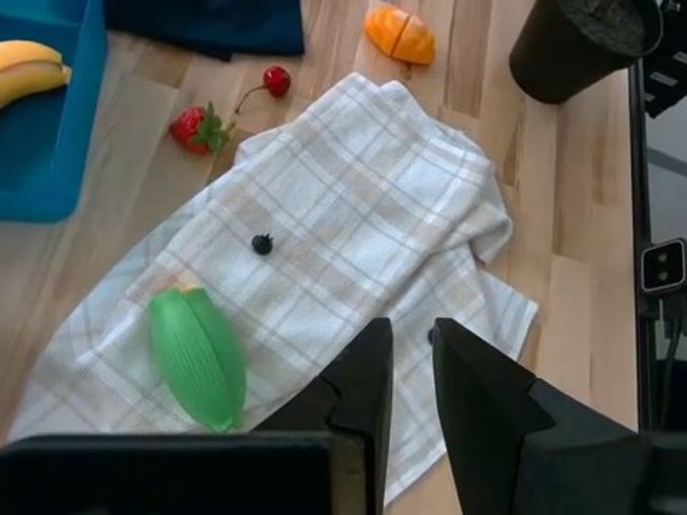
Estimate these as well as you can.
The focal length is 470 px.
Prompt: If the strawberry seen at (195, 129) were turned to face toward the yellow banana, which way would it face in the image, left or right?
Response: left

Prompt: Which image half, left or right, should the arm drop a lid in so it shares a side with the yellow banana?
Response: left

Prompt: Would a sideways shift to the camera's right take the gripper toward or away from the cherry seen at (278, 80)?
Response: away from

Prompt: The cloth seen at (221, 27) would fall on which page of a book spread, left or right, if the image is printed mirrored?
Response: right

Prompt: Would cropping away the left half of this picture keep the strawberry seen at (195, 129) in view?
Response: no

